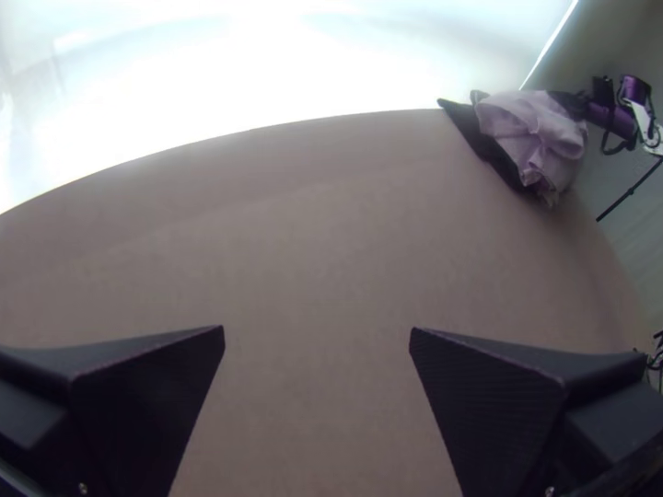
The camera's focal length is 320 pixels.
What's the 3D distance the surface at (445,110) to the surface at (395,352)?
~19.9 inches
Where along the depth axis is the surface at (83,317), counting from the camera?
I'd say 8.9 inches.
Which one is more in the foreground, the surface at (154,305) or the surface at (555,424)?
It's the surface at (555,424).
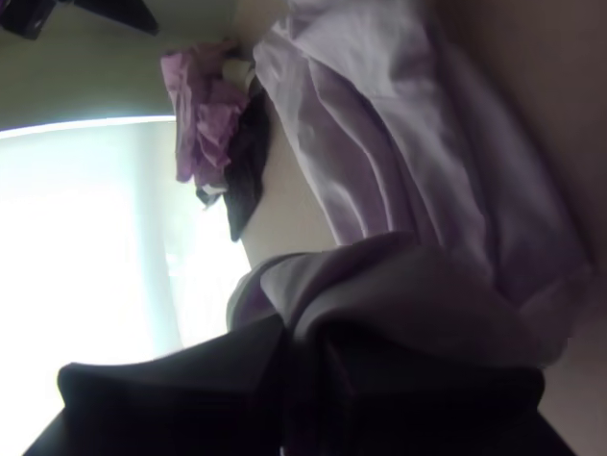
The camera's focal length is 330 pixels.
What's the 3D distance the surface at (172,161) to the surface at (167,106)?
~12.5 inches
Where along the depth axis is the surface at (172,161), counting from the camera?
I'd say 33.3 inches.
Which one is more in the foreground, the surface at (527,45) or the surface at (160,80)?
It's the surface at (527,45).
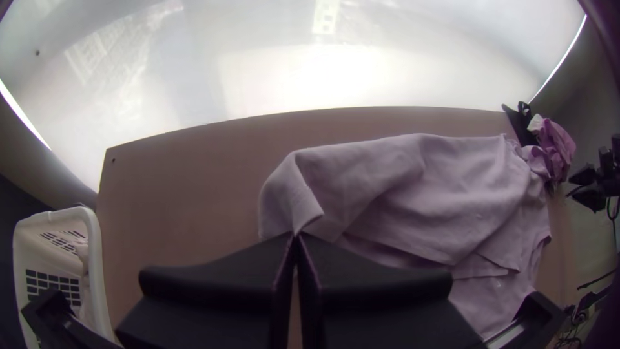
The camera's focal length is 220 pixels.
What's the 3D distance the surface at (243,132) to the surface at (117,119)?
~13.1 inches
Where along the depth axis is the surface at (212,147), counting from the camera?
I'd say 10.7 inches.
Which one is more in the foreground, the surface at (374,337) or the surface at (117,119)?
It's the surface at (374,337).
